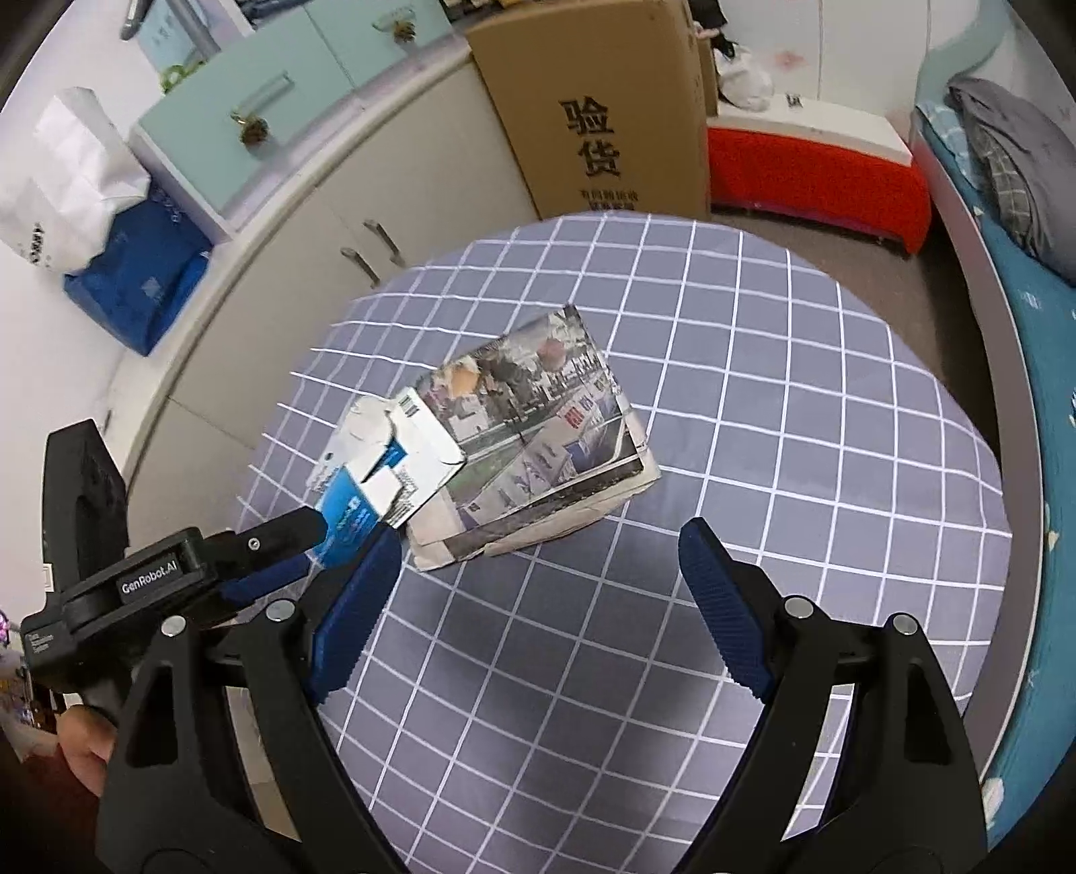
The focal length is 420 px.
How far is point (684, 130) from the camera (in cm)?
69.5
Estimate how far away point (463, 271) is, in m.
0.341
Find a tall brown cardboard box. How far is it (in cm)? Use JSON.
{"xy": [596, 86], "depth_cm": 65.1}
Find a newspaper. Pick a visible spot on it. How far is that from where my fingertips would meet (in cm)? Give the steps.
Where the fingertips would meet: pixel (544, 528), depth ≈ 12.9 cm
Newspaper: pixel (551, 438), depth ≈ 21.6 cm
Ahead = object depth - fingertip depth = 21.6 - 12.9 = 8.7 cm
Right of the fingertips ≈ 0.4 cm
Down from the fingertips ≈ -2.4 cm
Total distance = √(ahead² + right² + down²) = √(8.7² + 0.4² + (-2.4)²) = 9.0 cm
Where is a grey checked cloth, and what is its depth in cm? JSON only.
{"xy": [536, 711], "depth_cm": 17.5}
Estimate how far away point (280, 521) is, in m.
0.150
